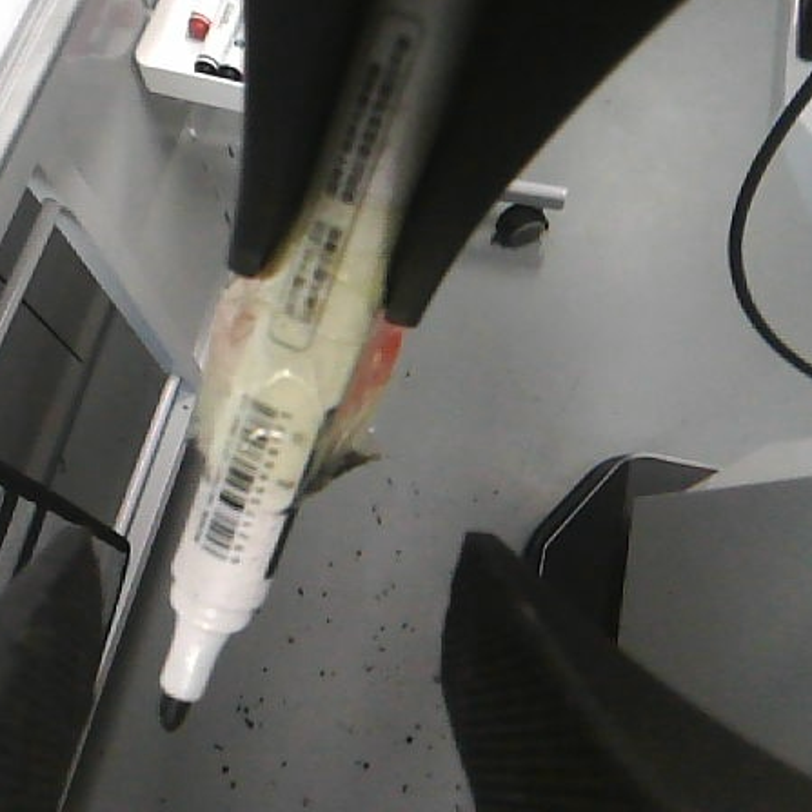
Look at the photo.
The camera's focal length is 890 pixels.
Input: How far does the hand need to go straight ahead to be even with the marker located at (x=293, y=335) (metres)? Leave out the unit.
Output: 0.01
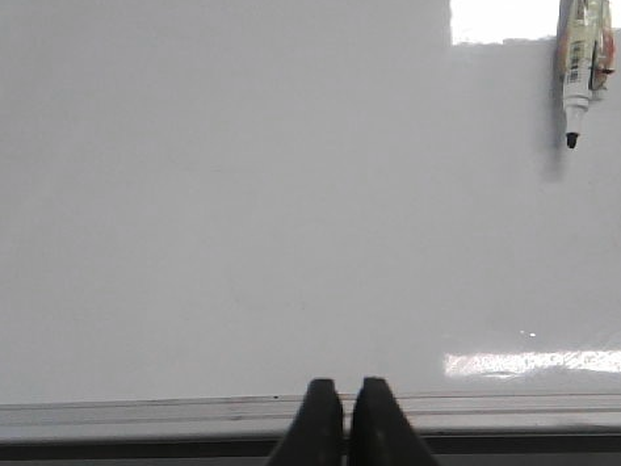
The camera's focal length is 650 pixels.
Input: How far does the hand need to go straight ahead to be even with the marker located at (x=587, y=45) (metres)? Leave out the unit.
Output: 0.25
